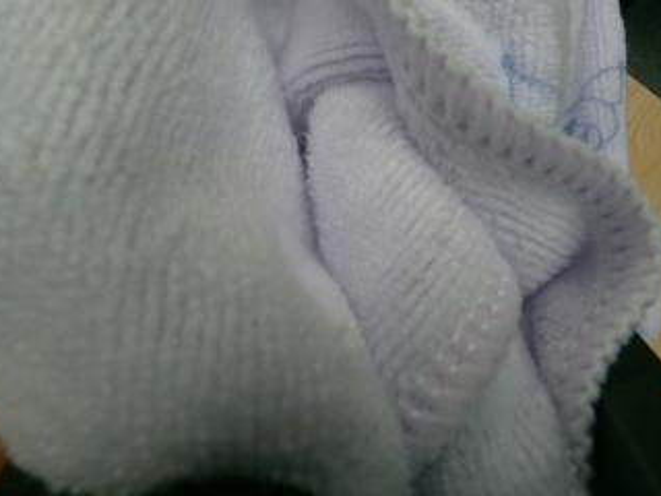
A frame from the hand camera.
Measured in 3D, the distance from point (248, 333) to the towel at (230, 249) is 11 mm.
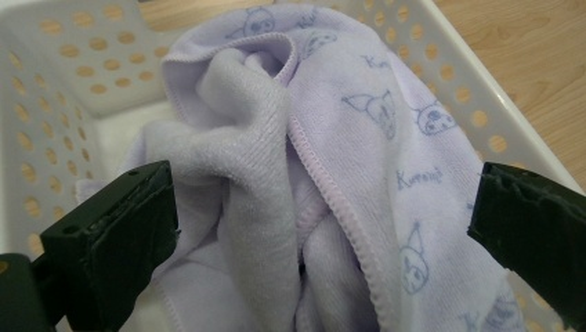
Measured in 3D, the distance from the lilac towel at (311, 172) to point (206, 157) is 37 mm.
